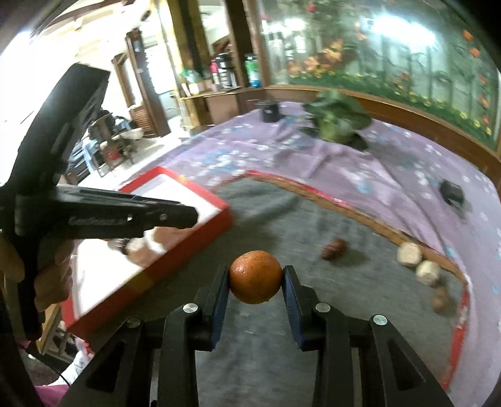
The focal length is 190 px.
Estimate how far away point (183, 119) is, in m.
1.973
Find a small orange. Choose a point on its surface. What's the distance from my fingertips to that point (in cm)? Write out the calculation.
Where the fingertips would meet: pixel (254, 275), depth ≈ 12.9 cm
Small orange: pixel (256, 271), depth ≈ 10.6 cm
Ahead = object depth − fingertip depth = 10.6 − 12.9 = -2.3 cm
Right of the fingertips ≈ 0.1 cm
Down from the fingertips ≈ -0.9 cm
Distance = √(ahead² + right² + down²) = √((-2.3)² + 0.1² + (-0.9)²) = 2.5 cm
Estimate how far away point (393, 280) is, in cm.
15.3
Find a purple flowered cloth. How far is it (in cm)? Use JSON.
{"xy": [392, 181], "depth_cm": 23.3}
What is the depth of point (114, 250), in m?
0.231
